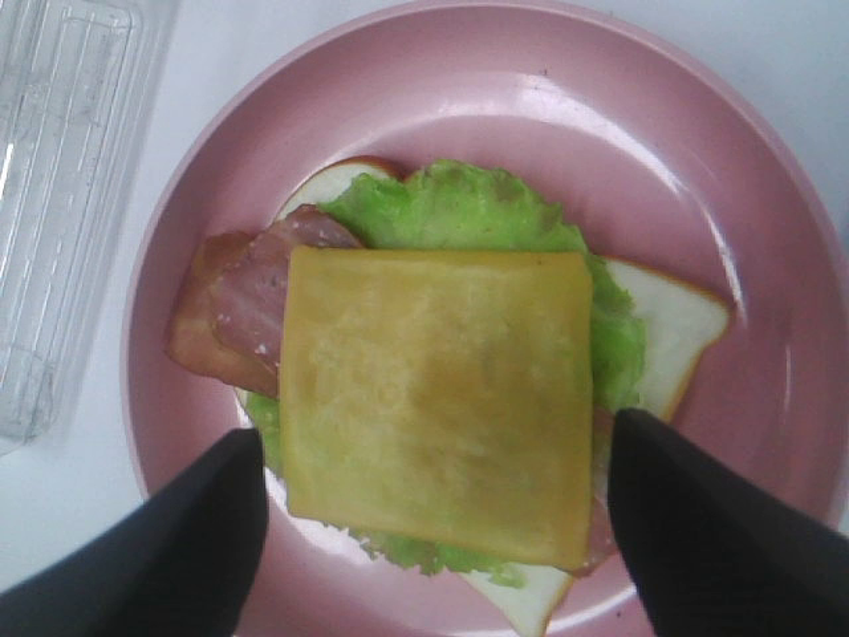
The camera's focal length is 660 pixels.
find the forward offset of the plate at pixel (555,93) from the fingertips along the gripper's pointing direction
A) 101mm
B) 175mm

A) 101mm

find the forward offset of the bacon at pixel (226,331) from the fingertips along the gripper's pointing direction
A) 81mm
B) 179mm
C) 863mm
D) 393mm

A) 81mm

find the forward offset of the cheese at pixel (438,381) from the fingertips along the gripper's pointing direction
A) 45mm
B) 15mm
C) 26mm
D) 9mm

A) 45mm

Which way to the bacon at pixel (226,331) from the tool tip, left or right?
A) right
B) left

B) left

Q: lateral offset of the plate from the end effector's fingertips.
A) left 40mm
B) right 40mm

B) right 40mm

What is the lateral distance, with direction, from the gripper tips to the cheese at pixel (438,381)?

Right 4mm.

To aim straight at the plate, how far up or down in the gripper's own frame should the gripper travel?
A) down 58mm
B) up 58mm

B) up 58mm

